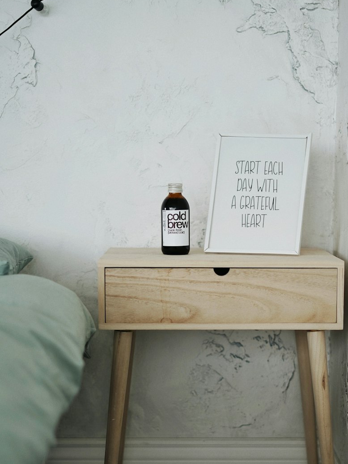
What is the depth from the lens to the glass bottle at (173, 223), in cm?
134.3
